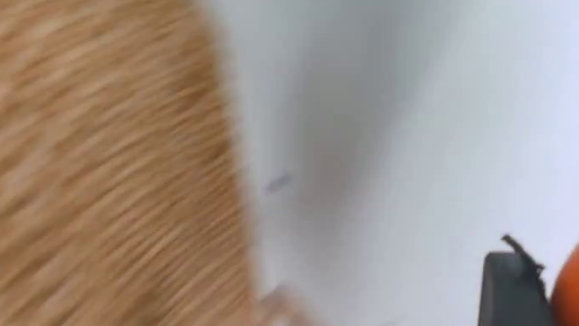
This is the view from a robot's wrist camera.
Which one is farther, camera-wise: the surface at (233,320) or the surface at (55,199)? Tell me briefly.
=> The surface at (233,320).
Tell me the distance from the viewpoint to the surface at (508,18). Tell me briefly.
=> Roughly 7.8 inches from the viewpoint.
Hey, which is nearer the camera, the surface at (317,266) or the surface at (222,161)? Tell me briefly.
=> The surface at (222,161) is nearer.
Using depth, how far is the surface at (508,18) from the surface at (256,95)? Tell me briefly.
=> About 3.3 inches, straight-line.
